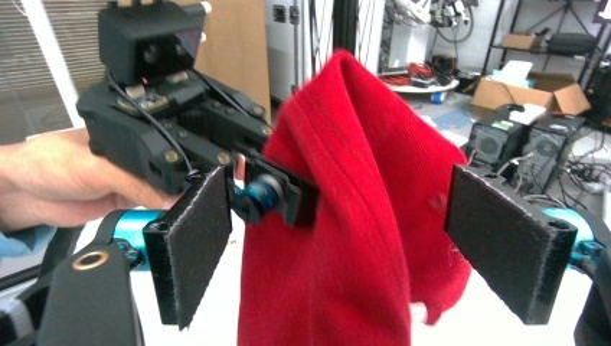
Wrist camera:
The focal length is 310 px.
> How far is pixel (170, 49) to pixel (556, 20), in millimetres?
Around 3539 millimetres
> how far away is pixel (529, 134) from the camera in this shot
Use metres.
Around 1.496 metres
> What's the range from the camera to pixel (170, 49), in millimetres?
Around 169 millimetres
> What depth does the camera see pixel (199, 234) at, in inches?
Around 3.2 inches
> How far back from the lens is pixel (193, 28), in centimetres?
Around 17.3 centimetres
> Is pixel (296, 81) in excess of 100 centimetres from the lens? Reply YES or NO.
YES
